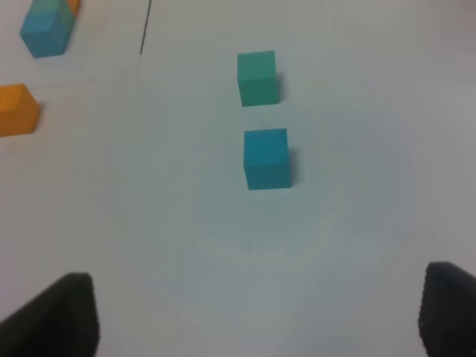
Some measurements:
**Question:** In comparison with the orange block at column 18, row 105, is the green block at column 256, row 66 positioned left or right in the photo? Answer in JSON.
**Answer:** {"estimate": "right"}

**Question:** Would the blue block at column 266, row 163 remain out of reach after the fingertips travel 0.56 metres straight toward it? Answer in JSON.
**Answer:** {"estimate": false}

**Question:** in the picture, is the blue block at column 266, row 163 down or up relative to the orange block at column 18, row 105? Answer in JSON.
**Answer:** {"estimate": "down"}

**Question:** For moving the blue block at column 266, row 163 to the green block at column 256, row 66, state the direction in the image: up or down. Answer in JSON.
**Answer:** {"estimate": "up"}

